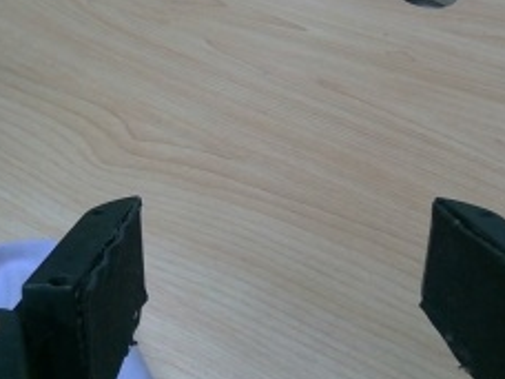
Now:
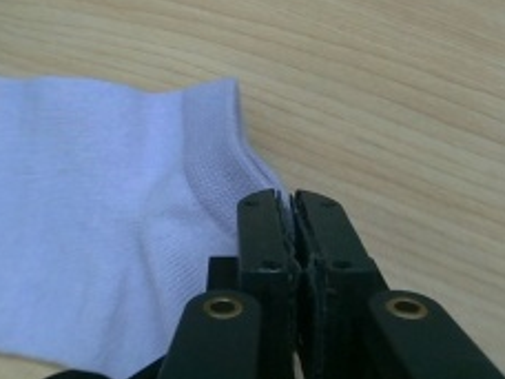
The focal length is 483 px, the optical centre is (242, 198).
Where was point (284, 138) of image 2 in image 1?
[321, 294]
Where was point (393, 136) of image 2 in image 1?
[400, 298]
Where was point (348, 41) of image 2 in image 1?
[369, 221]
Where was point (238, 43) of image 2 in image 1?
[288, 218]
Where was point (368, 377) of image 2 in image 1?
on the gripper
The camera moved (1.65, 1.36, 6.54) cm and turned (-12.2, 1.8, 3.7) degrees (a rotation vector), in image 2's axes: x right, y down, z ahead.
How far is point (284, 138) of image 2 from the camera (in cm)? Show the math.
Match in image 1: (321, 294)
Lens distortion: small
Corrected for the turn = (321, 294) rotated by (12.2, -1.8, -3.7) degrees = (307, 185)
Shift in y = 185 − 138 = 47 px
Pixels from centre = 185 − 198 = -13 px
Depth = (focal length × move down − pixels from centre × move ahead) ÷ shift = (483 × 1.36 − (-13) × 6.54) ÷ 47 = (656.88 − (-85.02)) ÷ 47 = 741.9 ÷ 47 = 15.8 cm
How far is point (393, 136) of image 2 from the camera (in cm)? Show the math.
Match in image 1: (400, 298)
Lens distortion: small
Corrected for the turn = (400, 298) rotated by (12.2, -1.8, -3.7) degrees = (383, 184)
Shift in y = 184 − 136 = 48 px
Pixels from centre = 184 − 198 = -14 px
Depth = (focal length × move down − pixels from centre × move ahead) ÷ shift = (483 × 1.36 − (-14) × 6.54) ÷ 48 = (656.88 − (-91.56)) ÷ 48 = 748.44 ÷ 48 = 15.6 cm
